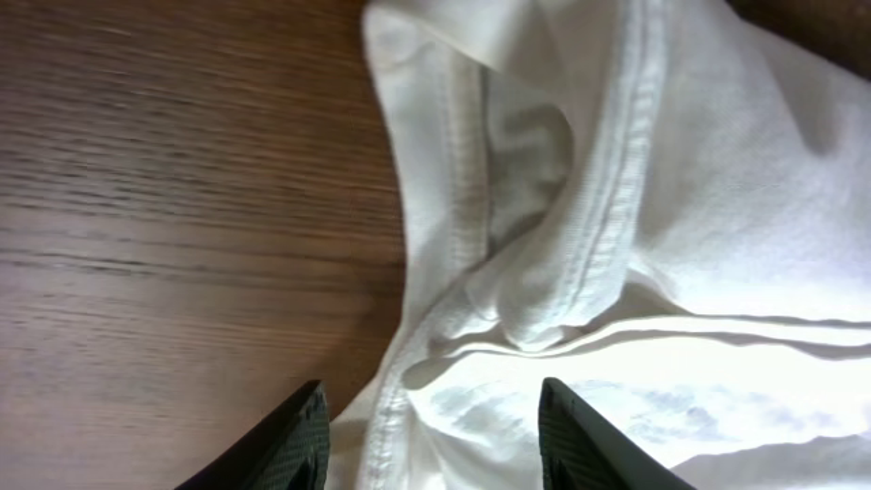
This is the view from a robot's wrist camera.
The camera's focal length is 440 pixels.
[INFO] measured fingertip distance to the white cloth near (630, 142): 6 cm
